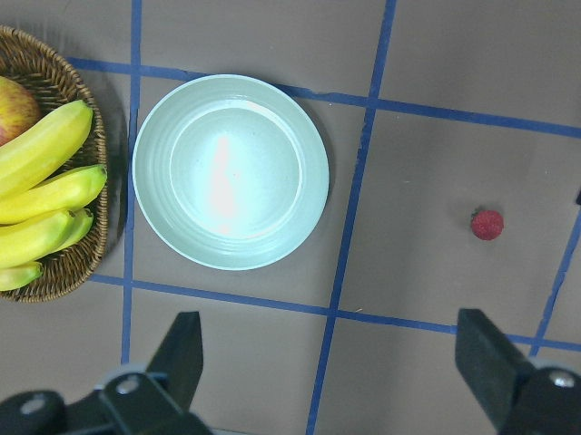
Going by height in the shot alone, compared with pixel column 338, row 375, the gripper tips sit higher.
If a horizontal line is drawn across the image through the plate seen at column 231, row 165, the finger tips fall below it.
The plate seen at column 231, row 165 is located 30.5 cm from the end effector's fingertips.
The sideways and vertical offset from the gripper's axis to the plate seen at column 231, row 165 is 8.7 cm to the left and 3.2 cm up.
